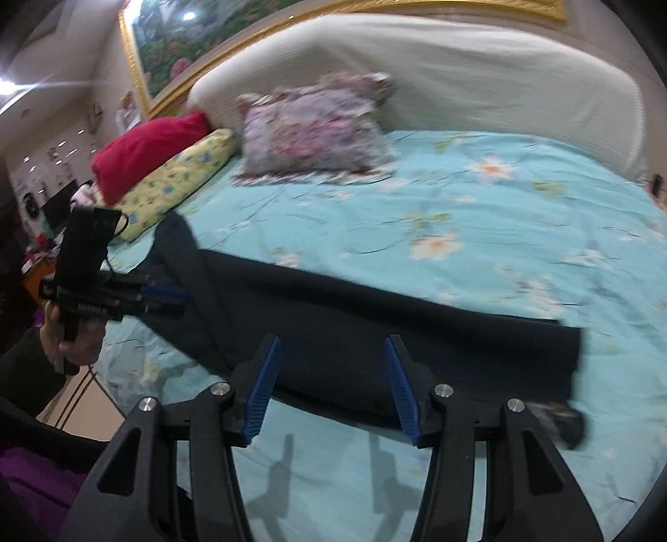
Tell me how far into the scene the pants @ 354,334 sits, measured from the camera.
~210 millimetres

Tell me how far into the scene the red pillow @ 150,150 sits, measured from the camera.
~585 millimetres

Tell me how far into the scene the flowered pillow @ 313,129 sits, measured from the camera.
~496 millimetres

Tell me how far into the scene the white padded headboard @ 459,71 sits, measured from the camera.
~372 millimetres

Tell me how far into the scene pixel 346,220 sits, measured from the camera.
~399 millimetres

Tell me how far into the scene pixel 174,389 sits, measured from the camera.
~225 millimetres

